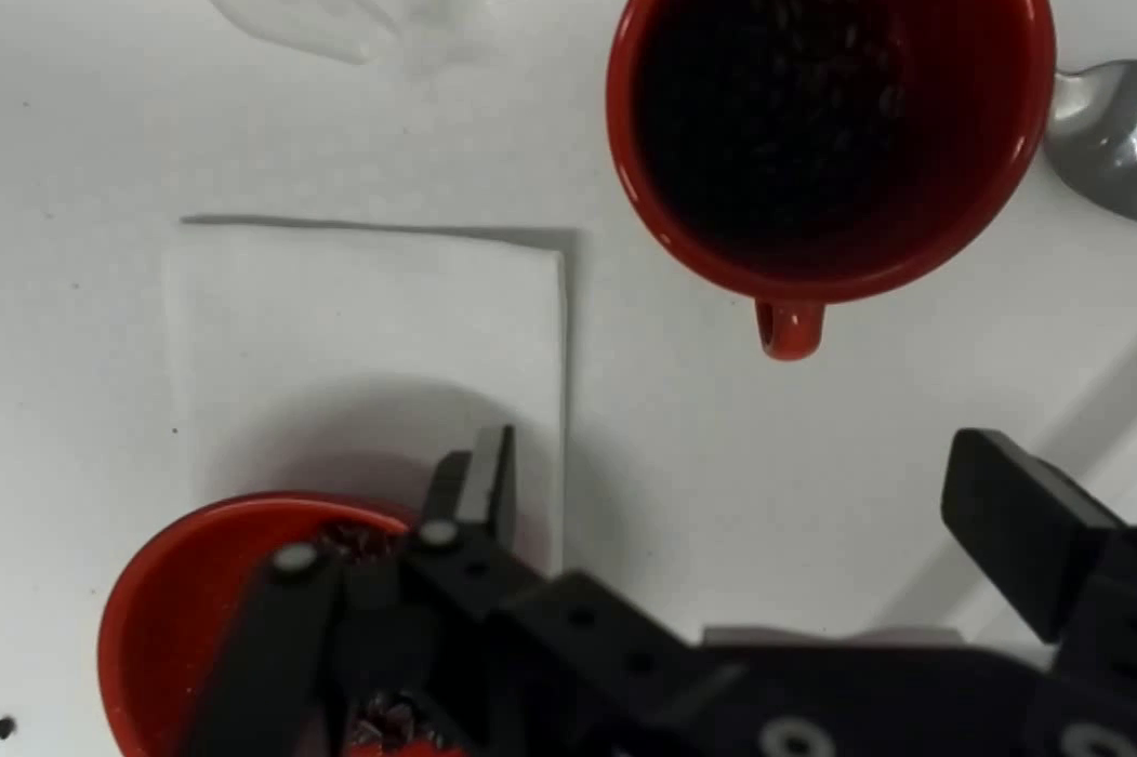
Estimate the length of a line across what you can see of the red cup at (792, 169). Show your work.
Actual span ≈ 8.8 cm
Edges: (616, 169), (1027, 169)
Span in the image = 1027 − 616 = 411 px
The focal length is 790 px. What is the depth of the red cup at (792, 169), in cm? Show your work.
Depth = focal length × actual span / span in the image = 790 × 8.8 / 411 = 16.9 cm
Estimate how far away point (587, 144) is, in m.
0.257
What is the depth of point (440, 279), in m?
0.271
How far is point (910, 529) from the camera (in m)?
0.285
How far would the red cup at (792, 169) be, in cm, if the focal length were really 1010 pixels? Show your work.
Depth = focal length × actual span / span in the image = 1010 × 8.8 / 411 = 21.6 cm
